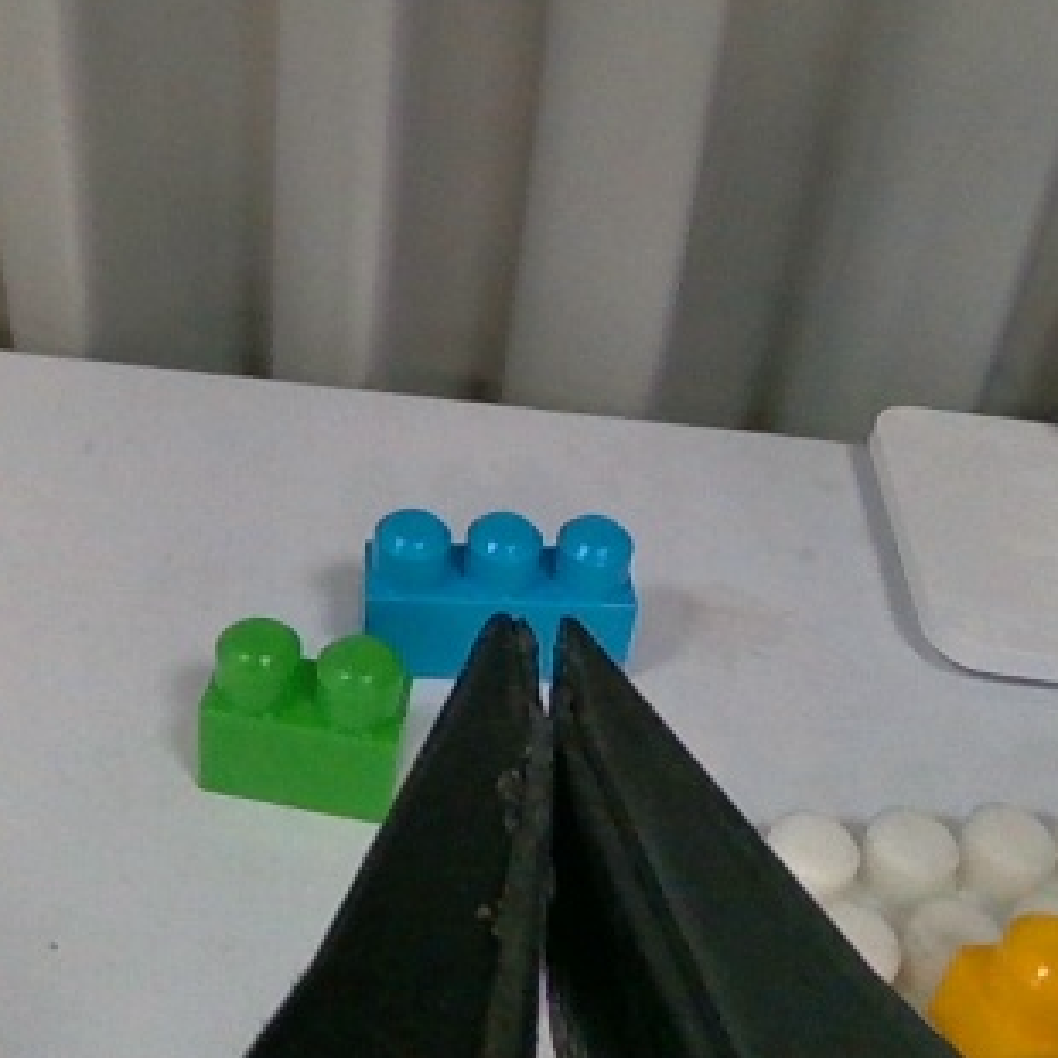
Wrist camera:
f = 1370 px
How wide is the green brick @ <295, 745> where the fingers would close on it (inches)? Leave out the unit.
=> 2.5
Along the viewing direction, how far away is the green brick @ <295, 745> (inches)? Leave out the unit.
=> 16.7
